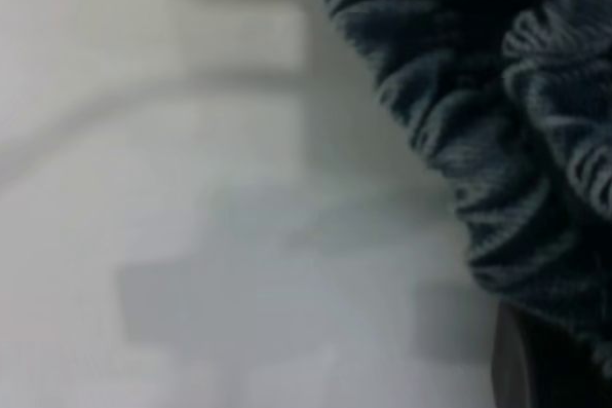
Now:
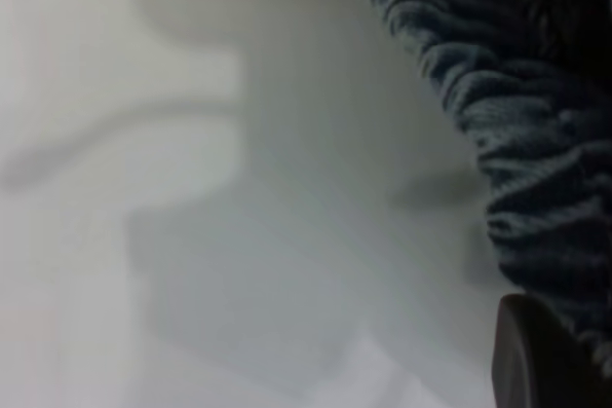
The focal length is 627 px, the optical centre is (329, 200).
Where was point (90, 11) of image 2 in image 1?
out of view
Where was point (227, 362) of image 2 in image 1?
out of view
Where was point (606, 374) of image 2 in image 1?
on the gripper
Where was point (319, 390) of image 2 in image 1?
out of view
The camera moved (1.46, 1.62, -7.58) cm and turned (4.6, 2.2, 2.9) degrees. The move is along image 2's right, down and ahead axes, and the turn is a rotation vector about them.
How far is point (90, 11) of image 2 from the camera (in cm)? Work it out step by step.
Match in image 1: out of view, so can't triangulate
Depth ≈ 18.6 cm
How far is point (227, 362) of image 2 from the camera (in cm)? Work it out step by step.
Match in image 1: out of view, so can't triangulate
Depth ≈ 21.1 cm
